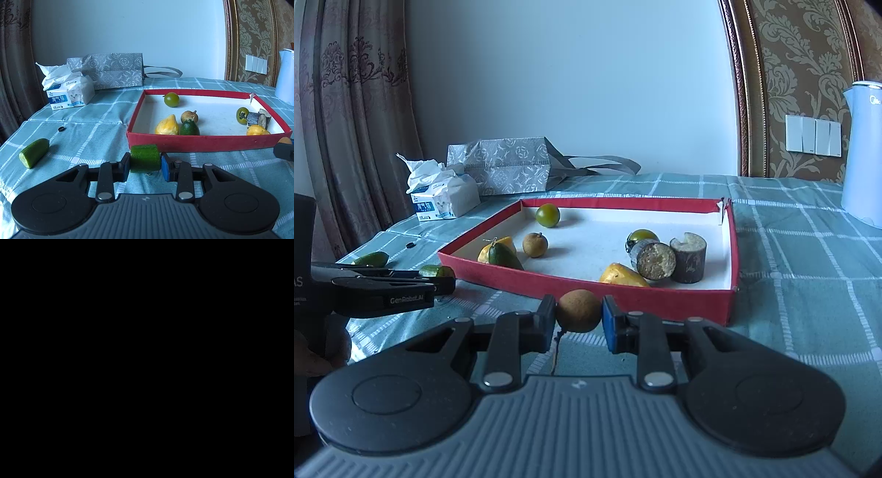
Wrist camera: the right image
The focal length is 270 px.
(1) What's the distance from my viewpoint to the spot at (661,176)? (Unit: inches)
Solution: approximately 22.7 inches
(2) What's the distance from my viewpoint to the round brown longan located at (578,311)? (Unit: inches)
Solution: approximately 4.6 inches
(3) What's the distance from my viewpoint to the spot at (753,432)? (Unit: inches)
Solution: approximately 1.3 inches
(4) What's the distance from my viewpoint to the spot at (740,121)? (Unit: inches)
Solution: approximately 20.5 inches
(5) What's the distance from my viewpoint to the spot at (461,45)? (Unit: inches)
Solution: approximately 31.9 inches
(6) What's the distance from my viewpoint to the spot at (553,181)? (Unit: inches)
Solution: approximately 23.2 inches
